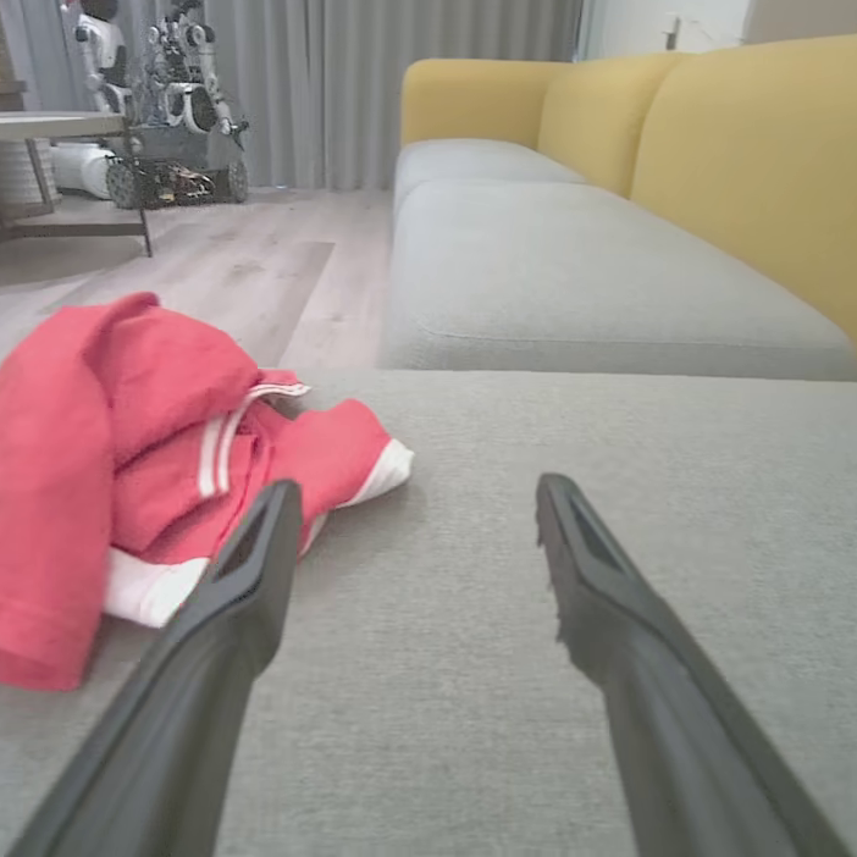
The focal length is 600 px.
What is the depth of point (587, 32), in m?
2.971
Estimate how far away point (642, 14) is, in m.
2.291
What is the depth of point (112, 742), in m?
0.060
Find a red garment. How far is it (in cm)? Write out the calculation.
Position in the image: (123, 449)
Opposite edges: (26, 687), (232, 341)
Size in pixels = √((232 - 26)² + (687 - 341)²) = 403 px
True size ≈ 18.6 cm
Depth = focal length × true size / size in pixels = 600 × 18.6 / 403 = 27.7 cm
